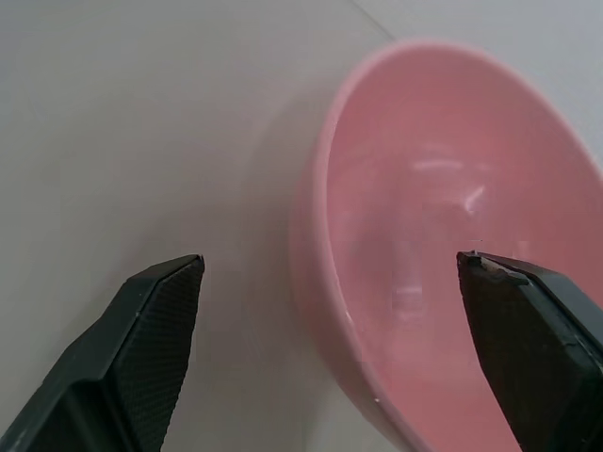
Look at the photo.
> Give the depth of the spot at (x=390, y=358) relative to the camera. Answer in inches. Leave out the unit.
4.9
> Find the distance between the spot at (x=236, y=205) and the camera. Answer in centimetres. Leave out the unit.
14.1
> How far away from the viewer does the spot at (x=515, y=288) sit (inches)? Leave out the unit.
2.9
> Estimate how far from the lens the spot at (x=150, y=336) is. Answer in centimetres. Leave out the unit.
6.9
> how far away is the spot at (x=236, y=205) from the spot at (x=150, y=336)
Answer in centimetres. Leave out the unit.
7.8
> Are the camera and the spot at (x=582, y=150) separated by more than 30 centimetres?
no
